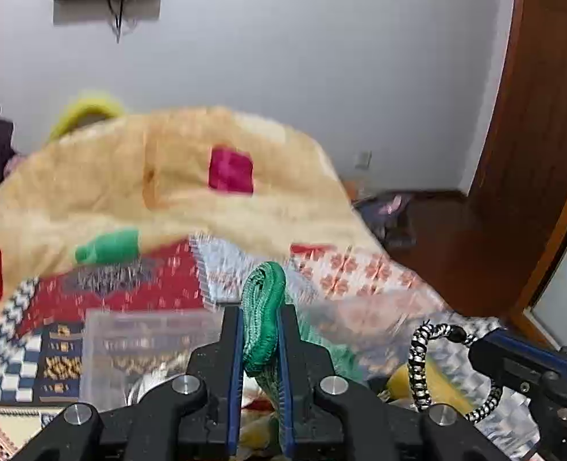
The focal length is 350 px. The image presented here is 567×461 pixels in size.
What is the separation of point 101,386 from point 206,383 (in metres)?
0.129

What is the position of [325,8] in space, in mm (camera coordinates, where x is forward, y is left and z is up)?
(1277, -190, 932)

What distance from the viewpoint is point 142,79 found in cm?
119.3

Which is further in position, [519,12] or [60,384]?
[519,12]

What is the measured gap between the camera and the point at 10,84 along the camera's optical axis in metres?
0.971

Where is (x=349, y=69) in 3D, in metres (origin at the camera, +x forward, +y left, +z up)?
(1.471, -0.308, 0.729)

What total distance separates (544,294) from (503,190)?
3.093 ft

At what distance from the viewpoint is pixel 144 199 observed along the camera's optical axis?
21.51 inches

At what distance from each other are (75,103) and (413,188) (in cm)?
182.5

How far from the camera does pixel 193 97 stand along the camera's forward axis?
4.289ft

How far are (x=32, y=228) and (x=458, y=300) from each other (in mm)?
1453

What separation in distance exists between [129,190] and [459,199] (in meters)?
2.183

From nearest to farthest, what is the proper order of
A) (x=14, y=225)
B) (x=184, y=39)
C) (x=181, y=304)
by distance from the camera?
(x=181, y=304) < (x=14, y=225) < (x=184, y=39)

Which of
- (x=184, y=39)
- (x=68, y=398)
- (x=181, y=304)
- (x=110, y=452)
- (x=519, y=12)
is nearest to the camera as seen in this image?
(x=110, y=452)

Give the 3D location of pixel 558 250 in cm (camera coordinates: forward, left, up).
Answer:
(98.7, -99.1, -7.4)

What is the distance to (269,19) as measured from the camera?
1233 mm

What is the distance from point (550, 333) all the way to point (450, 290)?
491 mm

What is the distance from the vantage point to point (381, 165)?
1837mm

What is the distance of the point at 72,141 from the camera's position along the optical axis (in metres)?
0.573

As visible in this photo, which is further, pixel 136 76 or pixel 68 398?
pixel 136 76

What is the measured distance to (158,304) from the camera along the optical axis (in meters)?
0.318

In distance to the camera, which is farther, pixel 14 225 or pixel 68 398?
pixel 14 225

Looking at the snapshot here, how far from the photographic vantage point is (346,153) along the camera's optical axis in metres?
1.715
